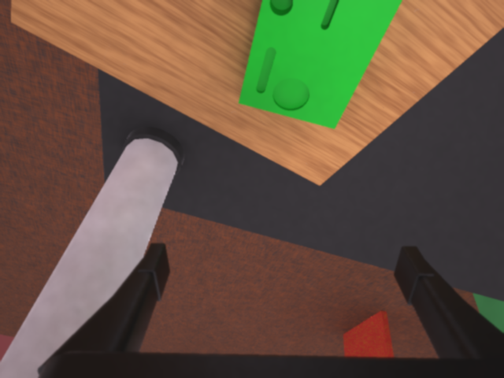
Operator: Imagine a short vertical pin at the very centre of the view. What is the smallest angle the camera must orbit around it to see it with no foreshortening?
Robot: 43 deg
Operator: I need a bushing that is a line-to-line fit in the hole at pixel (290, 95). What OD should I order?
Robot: 4 cm
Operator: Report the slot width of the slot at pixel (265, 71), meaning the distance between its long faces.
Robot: 1 cm
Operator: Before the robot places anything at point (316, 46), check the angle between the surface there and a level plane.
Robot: 0 deg
